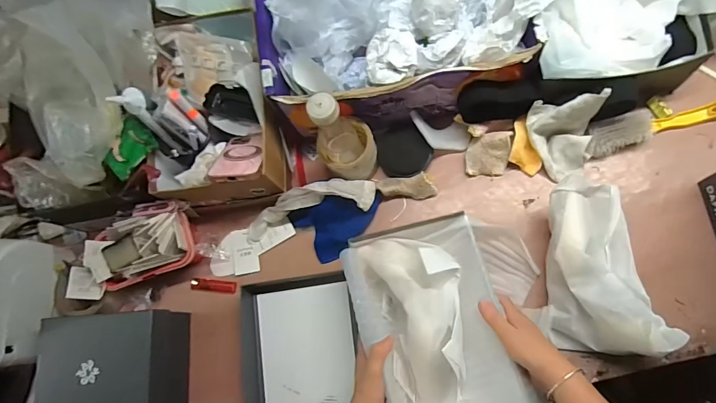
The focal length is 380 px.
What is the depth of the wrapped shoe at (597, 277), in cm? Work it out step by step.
Edges: (570, 175), (659, 358)
True size parallel to the image plane ≈ 30.2 cm
Size in pixels = √((659 - 570)² + (358 - 175)²) = 203 px
Distance from the camera = focal length × true size / size in pixels = 380 × 30.2 / 203 = 56.5 cm
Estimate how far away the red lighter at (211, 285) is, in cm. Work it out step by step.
Edges: (190, 283), (237, 288)
True size parallel to the image plane ≈ 8.2 cm
Size in pixels = √((237 - 190)² + (288 - 283)²) = 47 px
Distance from the camera = focal length × true size / size in pixels = 380 × 8.2 / 47 = 66.3 cm
